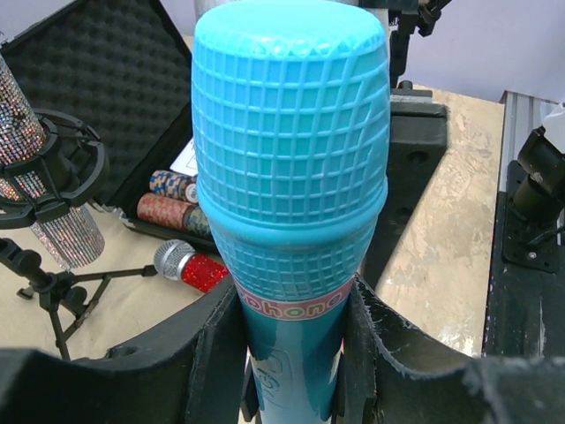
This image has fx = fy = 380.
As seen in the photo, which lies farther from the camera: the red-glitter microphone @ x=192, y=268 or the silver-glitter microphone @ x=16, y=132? the red-glitter microphone
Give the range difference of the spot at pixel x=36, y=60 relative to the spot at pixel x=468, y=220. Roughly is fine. -8 cm
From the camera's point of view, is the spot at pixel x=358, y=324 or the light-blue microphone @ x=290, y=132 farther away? the spot at pixel x=358, y=324
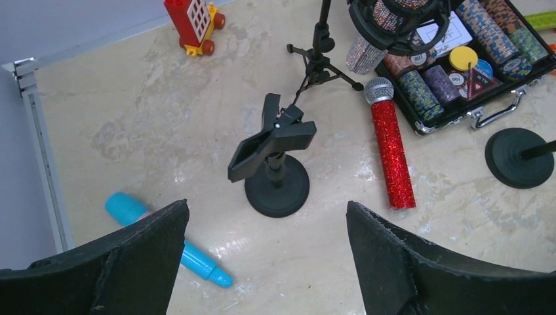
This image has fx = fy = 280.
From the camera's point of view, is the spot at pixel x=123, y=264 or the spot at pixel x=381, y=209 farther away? the spot at pixel x=381, y=209
